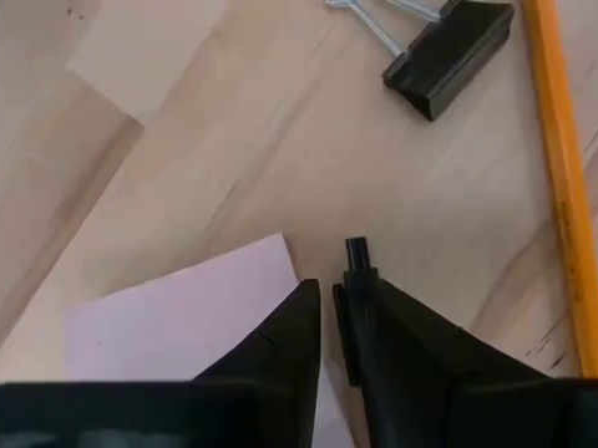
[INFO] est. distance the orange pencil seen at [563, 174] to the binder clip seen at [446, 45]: 4.7 centimeters.
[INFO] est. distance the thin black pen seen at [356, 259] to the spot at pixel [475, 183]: 4.0 centimeters.
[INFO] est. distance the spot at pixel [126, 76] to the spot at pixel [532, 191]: 13.6 centimeters.
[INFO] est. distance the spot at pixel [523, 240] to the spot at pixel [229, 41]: 11.0 centimeters.
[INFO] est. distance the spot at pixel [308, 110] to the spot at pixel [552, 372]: 10.3 centimeters.
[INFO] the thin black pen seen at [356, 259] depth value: 11.6 centimeters.
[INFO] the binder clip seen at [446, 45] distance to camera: 11.2 centimeters.
